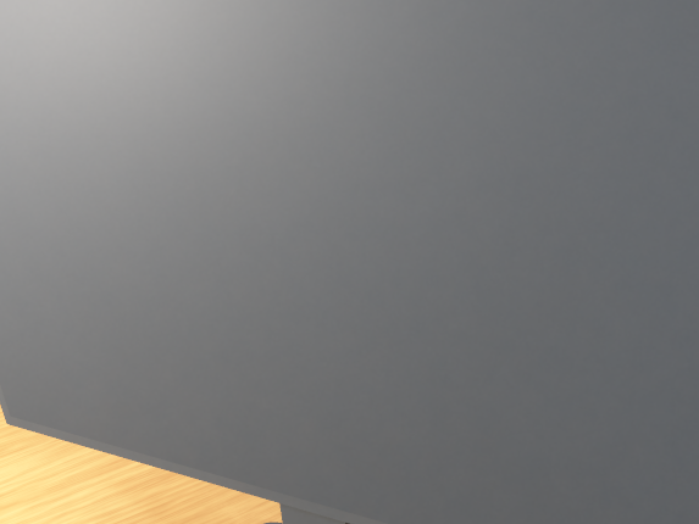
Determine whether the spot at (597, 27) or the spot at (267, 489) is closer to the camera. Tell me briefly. Looks like the spot at (597, 27).
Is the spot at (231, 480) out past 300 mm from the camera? Yes.
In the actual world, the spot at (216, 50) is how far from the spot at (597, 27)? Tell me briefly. Estimated: 204 mm.
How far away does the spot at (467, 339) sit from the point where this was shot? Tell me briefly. 443 mm or so.
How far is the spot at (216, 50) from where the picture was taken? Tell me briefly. 432 mm or so.
